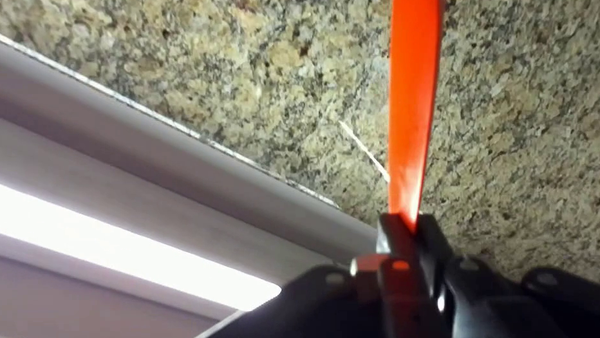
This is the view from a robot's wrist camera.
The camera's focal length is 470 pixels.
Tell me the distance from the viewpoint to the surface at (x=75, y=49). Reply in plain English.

The surface at (x=75, y=49) appears at a camera distance of 13.0 inches.

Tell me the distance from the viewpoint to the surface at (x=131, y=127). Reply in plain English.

The surface at (x=131, y=127) appears at a camera distance of 13.8 inches.

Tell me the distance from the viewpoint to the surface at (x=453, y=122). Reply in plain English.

The surface at (x=453, y=122) appears at a camera distance of 17.3 inches.

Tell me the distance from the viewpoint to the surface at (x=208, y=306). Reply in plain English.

The surface at (x=208, y=306) appears at a camera distance of 11.1 inches.

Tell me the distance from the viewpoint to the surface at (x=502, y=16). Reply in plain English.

The surface at (x=502, y=16) appears at a camera distance of 15.9 inches.

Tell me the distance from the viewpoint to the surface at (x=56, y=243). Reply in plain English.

The surface at (x=56, y=243) appears at a camera distance of 9.8 inches.

